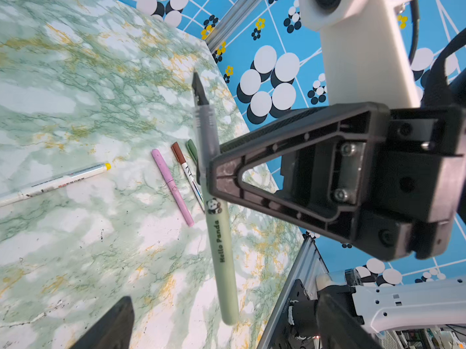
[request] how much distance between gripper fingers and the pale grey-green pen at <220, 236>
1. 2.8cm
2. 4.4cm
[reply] 1
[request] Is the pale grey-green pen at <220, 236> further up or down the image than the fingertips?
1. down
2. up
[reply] 2
